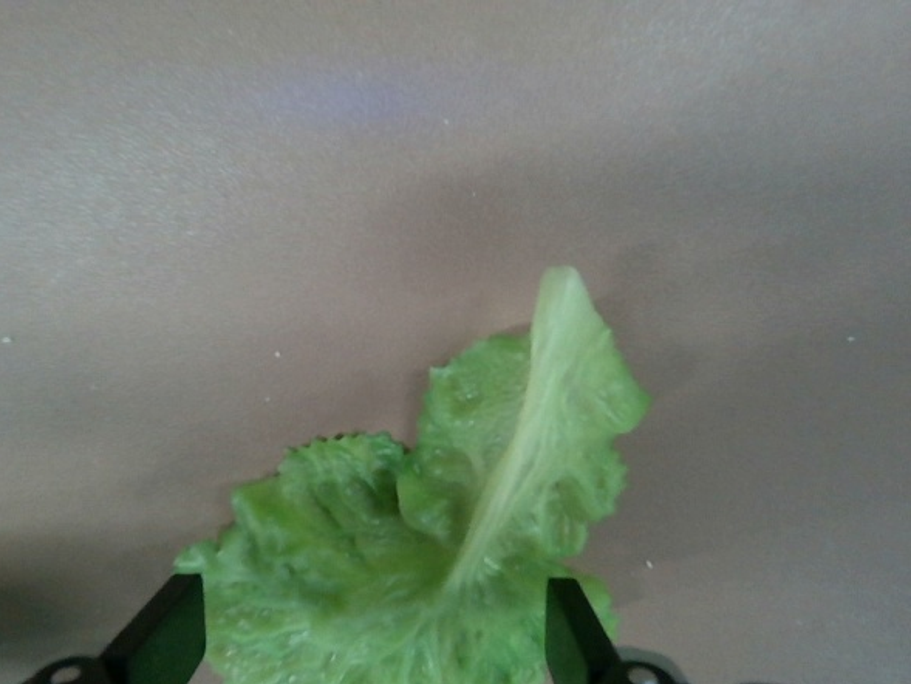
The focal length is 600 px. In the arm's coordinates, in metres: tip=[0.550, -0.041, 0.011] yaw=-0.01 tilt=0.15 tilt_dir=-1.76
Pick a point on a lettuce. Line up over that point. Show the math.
Lettuce: pixel (432, 573)
Going straight down, the gripper lands at: (380, 592)
Error right in the image ≈ 0.014 m
Error up in the image ≈ 0.007 m
Image right, in the arm's axes = (cos(yaw), sin(yaw)) = (cos(-0.01), sin(-0.01)) = (1.000, -0.010)
Image up, in the arm's axes = (-sin(yaw), cos(yaw)) = (0.010, 1.000)
Move = error right × image right + error up × image up = 0.014 × (1.000, -0.010) + 0.007 × (0.010, 1.000) = (0.014, 0.007) m
Goal = tip + move = (0.550, -0.041) + (0.014, 0.007) = (0.564, -0.034) m
Distance to move = √(0.014² + 0.007²) = 0.016 m
Already lined up (within 0.02 m)? 0.016 < 0.02, so yes
